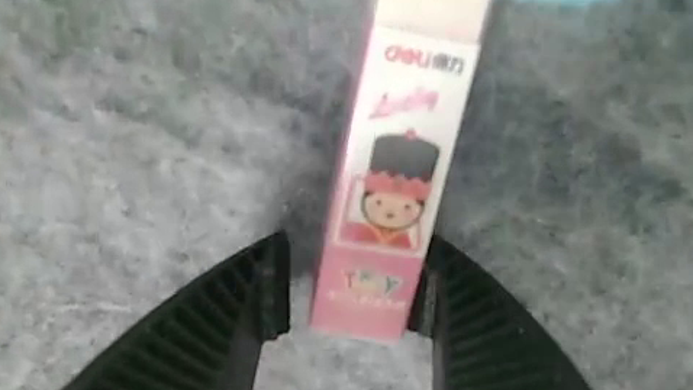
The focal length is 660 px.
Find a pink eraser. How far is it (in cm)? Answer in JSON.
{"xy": [426, 26], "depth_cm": 9.5}
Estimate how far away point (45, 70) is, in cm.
11.0
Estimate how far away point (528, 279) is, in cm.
12.3
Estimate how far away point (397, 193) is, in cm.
10.2
